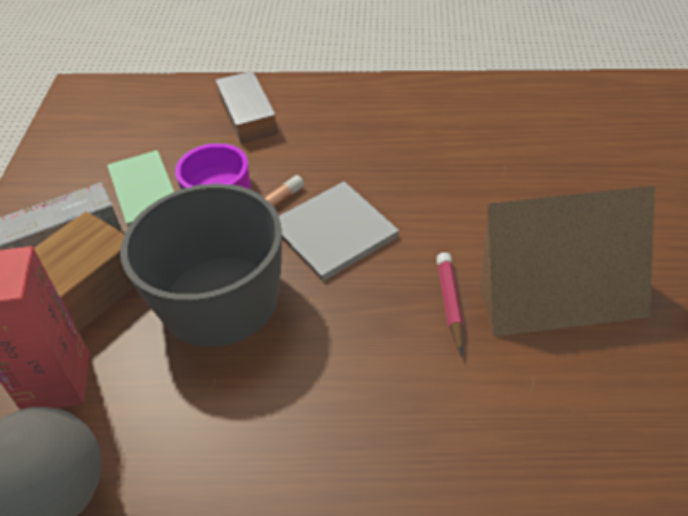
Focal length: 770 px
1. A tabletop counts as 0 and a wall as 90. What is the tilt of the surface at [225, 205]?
82 deg.
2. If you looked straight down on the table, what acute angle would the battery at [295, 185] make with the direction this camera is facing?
49 deg.
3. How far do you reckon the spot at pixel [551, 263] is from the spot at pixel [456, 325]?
7.5 cm.
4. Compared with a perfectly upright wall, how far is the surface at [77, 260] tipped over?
90 deg.
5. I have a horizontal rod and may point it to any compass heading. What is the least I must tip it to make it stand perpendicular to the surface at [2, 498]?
39 deg.
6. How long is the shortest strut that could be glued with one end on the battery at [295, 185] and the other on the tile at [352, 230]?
1.2 cm.
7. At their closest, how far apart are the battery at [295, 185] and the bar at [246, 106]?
6.6 cm.
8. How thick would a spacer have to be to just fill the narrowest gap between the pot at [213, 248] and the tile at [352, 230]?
2.2 cm.
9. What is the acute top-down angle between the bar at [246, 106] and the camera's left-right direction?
69 deg.
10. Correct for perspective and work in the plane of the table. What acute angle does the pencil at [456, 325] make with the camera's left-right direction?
87 deg.
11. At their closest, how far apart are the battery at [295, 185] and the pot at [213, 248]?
3.9 cm.
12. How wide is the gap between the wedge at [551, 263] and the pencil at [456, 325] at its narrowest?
1.7 cm.
